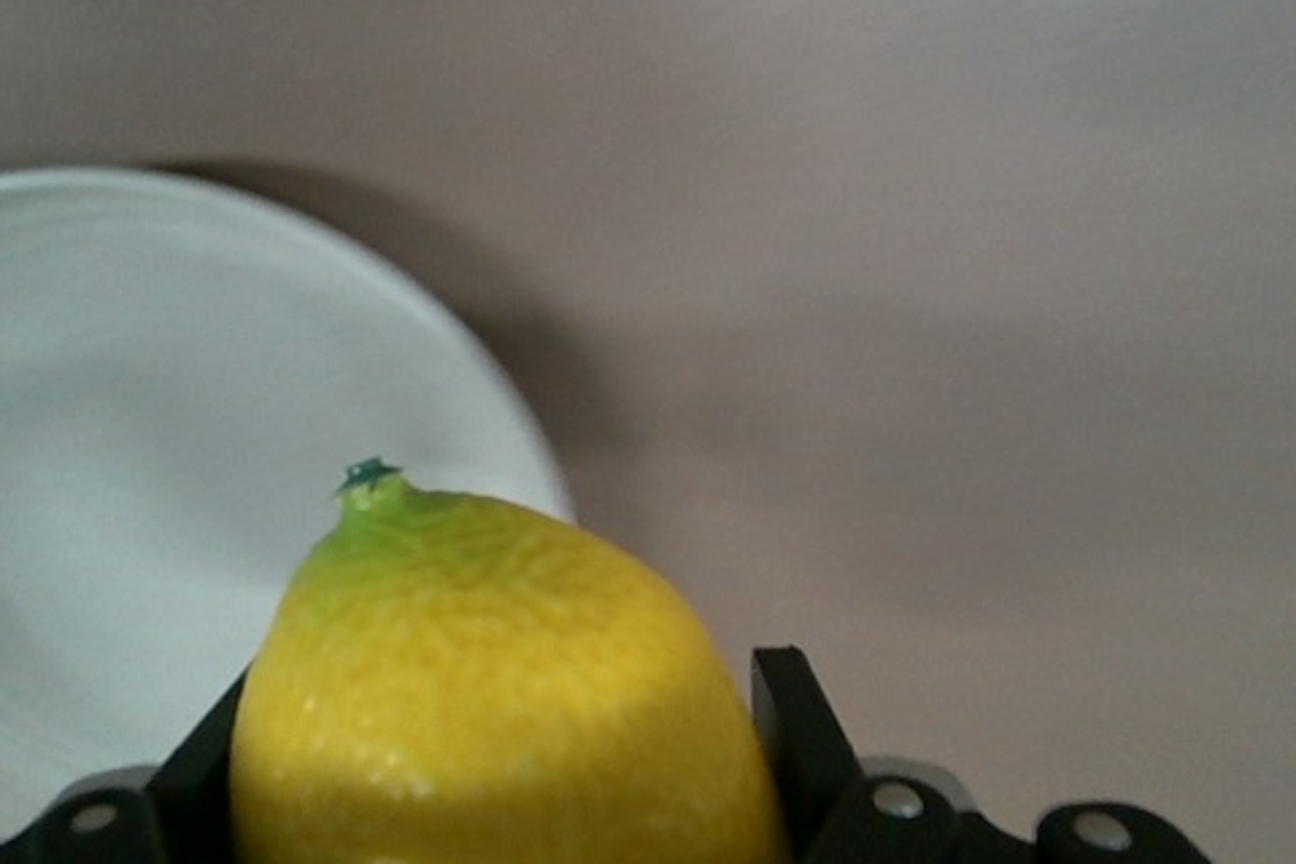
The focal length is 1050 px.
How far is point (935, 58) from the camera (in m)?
0.208
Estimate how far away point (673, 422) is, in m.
0.236
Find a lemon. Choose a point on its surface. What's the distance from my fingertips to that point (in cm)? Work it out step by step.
Where the fingertips would meet: pixel (531, 679), depth ≈ 16.4 cm
Lemon: pixel (495, 738), depth ≈ 10.1 cm
Ahead = object depth - fingertip depth = 10.1 - 16.4 = -6.3 cm
Right of the fingertips ≈ 0.1 cm
Down from the fingertips ≈ -1.7 cm
Total distance = √(ahead² + right² + down²) = √((-6.3)² + 0.1² + (-1.7)²) = 6.5 cm
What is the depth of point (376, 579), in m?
0.119
